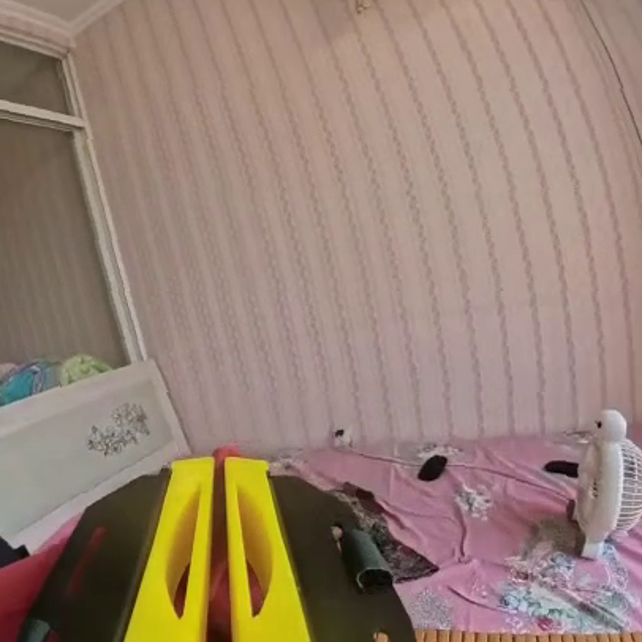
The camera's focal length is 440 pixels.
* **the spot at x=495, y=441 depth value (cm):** 165
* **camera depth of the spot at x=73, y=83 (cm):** 207
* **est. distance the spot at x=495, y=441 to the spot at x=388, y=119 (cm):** 127
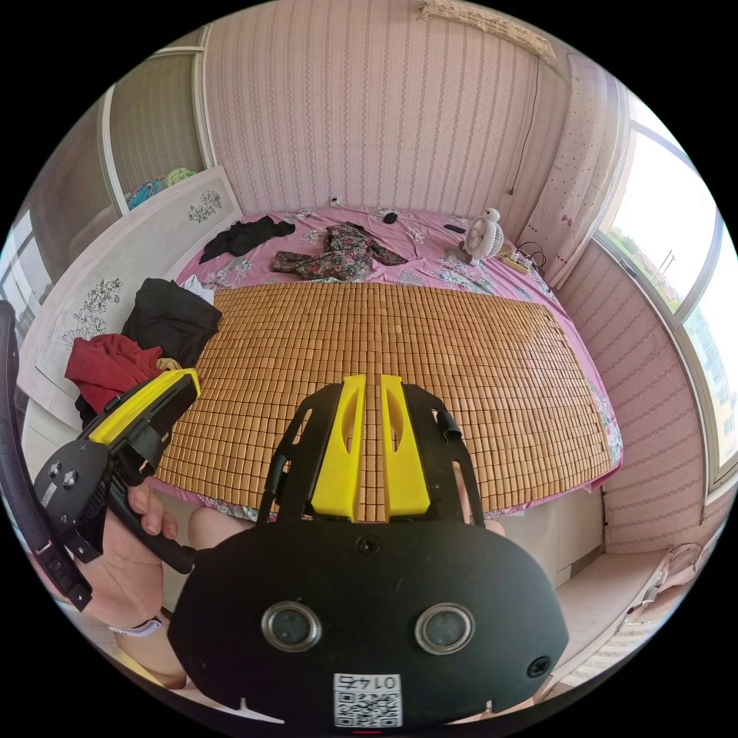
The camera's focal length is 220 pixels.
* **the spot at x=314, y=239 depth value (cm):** 106
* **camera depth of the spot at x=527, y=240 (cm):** 142
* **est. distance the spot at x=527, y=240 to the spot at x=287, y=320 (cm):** 215
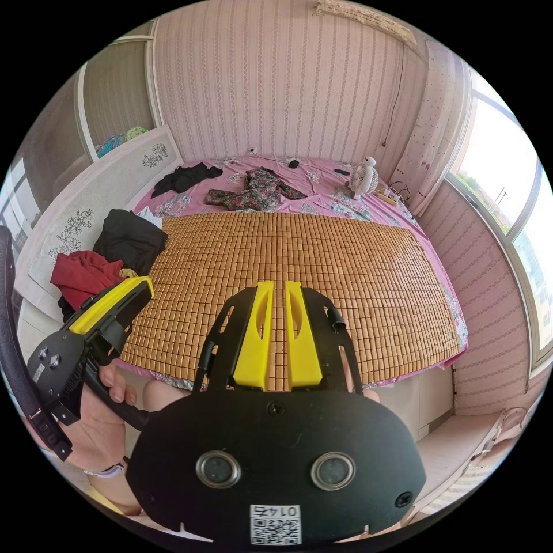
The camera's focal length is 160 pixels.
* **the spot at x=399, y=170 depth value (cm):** 133
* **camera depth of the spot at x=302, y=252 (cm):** 69
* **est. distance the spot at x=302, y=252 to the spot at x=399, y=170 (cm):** 192
